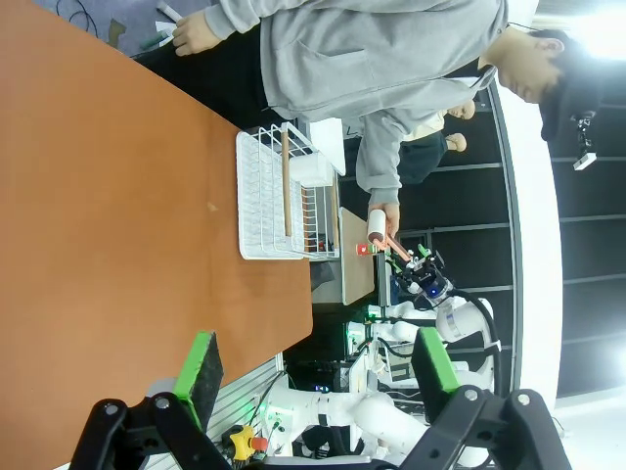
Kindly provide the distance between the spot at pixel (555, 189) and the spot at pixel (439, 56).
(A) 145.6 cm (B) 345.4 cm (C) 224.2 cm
B
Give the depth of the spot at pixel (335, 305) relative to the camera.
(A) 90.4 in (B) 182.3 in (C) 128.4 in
A
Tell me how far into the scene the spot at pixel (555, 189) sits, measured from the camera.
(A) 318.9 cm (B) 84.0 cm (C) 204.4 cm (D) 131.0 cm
A
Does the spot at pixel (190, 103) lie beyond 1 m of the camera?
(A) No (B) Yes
A
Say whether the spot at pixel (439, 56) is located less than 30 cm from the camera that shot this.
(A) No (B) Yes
A
